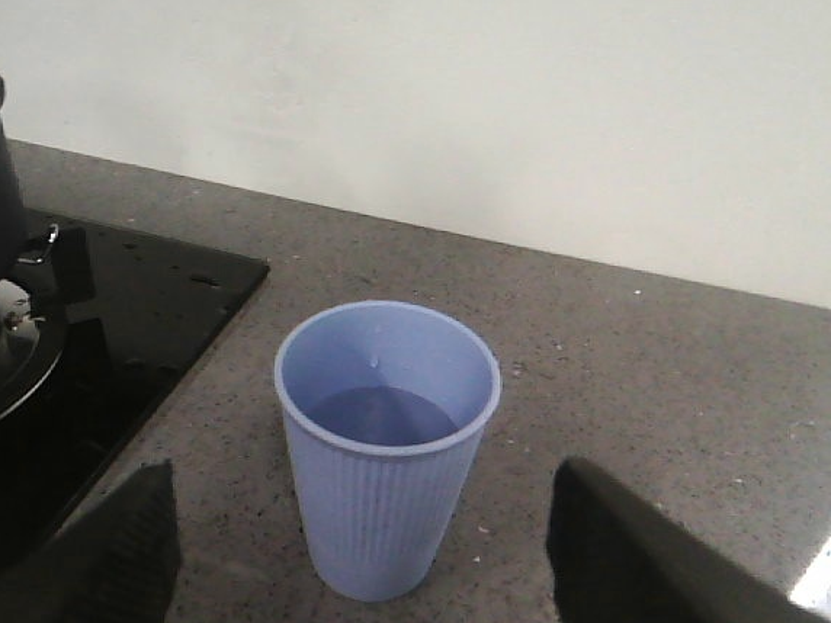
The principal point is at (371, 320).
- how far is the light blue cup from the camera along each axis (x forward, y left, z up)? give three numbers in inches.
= [9.2, -0.1, -1.9]
